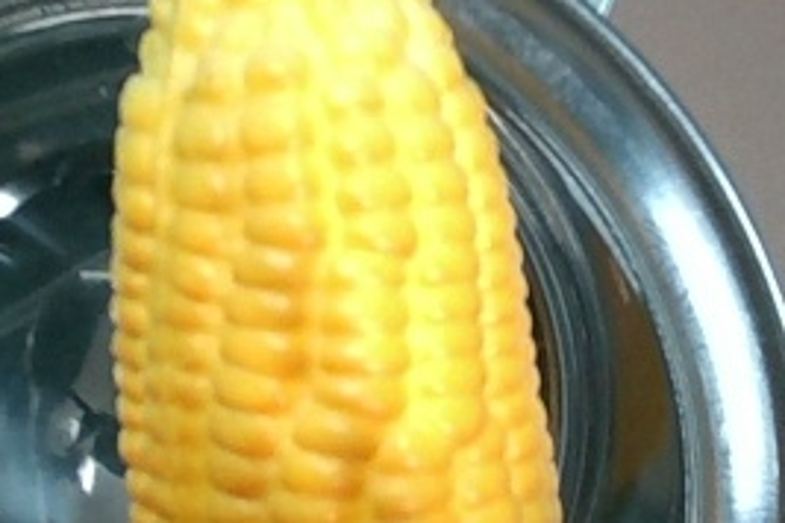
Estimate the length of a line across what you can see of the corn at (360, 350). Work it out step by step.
Actual size: about 4.3 cm
Edges: (116, 378), (531, 332)
Apparent size = sqrt((531 - 116)^2 + (378 - 332)^2) = 418 px
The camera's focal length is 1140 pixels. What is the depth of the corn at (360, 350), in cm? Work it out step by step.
Depth = focal length * actual size / apparent size = 1140 * 4.3 / 418 = 11.7 cm
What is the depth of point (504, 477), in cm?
11.5
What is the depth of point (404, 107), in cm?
10.9
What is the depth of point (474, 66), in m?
0.182
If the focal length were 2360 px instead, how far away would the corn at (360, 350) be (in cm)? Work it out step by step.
Depth = focal length * actual size / apparent size = 2360 * 4.3 / 418 = 24.3 cm
